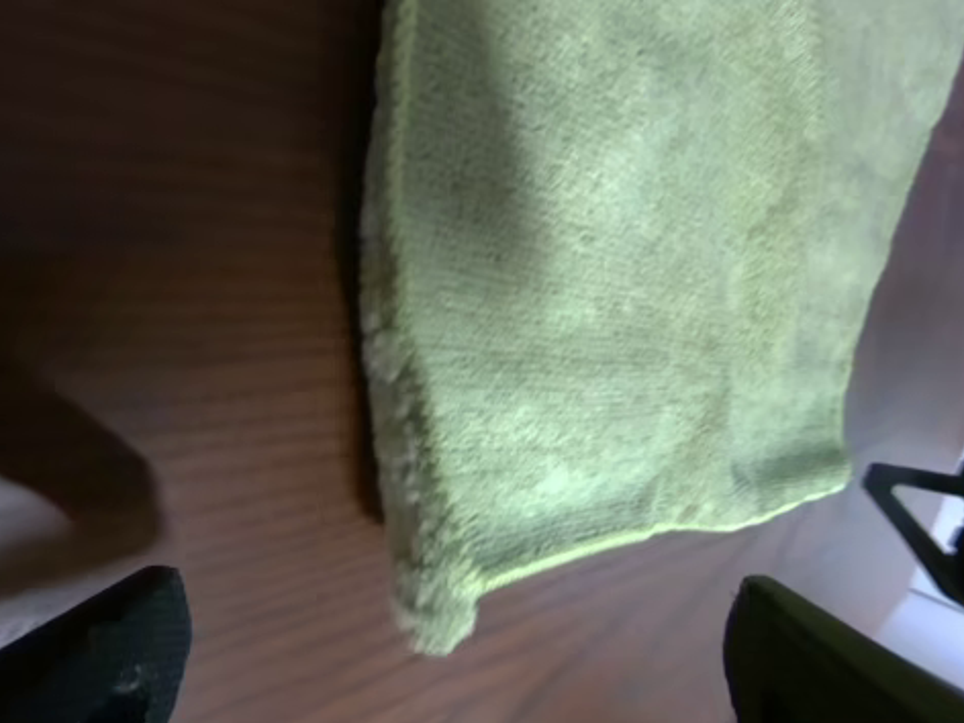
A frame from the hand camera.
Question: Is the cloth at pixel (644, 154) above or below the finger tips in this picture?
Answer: Above.

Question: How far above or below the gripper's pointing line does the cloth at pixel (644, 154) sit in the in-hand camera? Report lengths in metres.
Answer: 0.050 metres up.

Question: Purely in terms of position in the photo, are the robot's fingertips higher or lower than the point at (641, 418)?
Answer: Lower.

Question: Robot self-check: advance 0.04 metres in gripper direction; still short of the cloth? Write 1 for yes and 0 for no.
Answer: 1

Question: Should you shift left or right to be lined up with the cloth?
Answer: Right.

